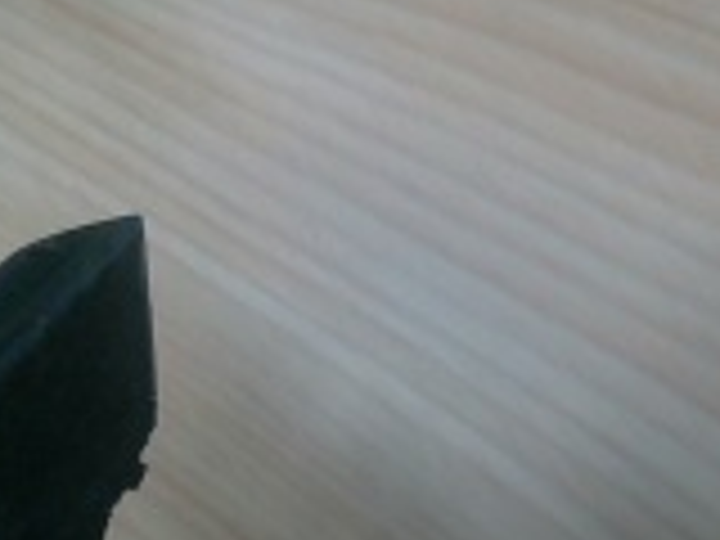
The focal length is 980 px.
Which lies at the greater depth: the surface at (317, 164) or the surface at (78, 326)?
the surface at (317, 164)
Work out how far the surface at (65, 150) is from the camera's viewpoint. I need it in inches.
6.3 inches
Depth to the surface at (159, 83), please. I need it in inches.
6.6 inches
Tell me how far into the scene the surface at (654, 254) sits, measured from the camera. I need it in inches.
5.5 inches
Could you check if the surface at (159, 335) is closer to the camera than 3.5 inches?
nope
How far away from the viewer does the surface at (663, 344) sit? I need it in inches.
5.2 inches
